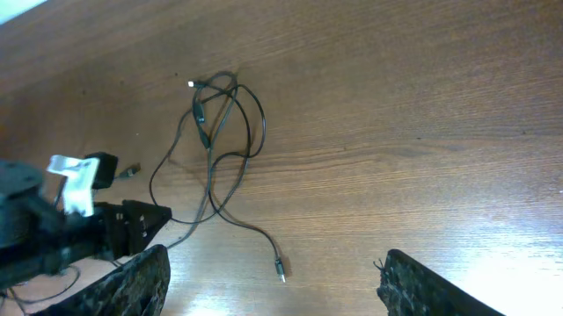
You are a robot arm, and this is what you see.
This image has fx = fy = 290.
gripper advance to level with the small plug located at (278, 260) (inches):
10.5
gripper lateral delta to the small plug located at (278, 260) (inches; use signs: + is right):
-0.1
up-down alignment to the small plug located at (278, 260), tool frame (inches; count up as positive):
-10.2
